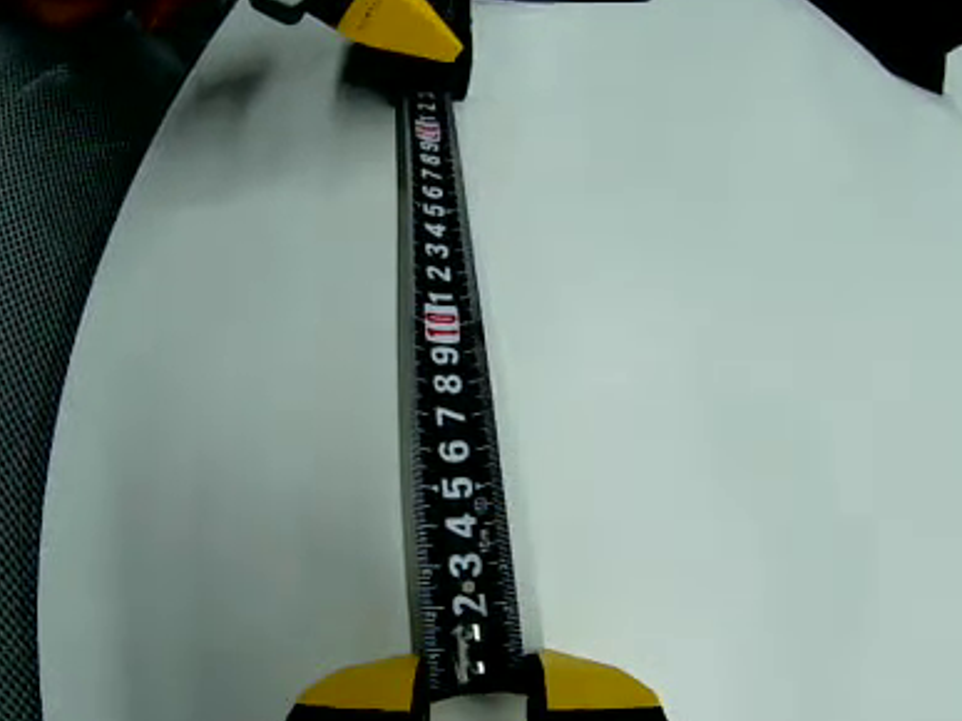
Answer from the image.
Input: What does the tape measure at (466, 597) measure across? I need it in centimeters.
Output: 2.3 cm
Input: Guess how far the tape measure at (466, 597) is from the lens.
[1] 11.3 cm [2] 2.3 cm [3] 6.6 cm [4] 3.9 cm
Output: [1]
